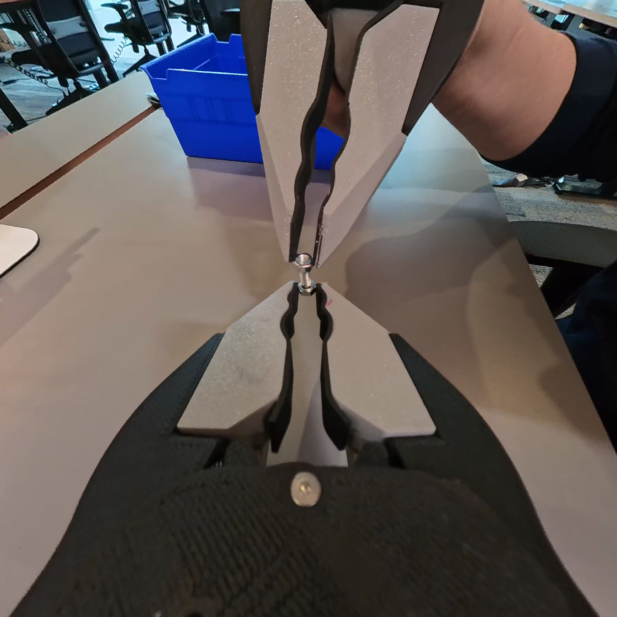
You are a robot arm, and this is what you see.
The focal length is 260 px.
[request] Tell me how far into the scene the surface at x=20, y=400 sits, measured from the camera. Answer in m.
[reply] 0.180 metres
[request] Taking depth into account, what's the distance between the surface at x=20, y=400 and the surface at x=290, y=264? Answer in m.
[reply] 0.226 metres
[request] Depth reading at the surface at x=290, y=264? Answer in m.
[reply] 0.260 metres
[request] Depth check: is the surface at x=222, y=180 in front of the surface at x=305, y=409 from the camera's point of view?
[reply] nope
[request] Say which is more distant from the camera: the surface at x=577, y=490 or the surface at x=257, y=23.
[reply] the surface at x=577, y=490
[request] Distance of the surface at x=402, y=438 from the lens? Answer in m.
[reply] 0.063 metres
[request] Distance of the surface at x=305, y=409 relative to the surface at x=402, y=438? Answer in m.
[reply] 0.125 metres
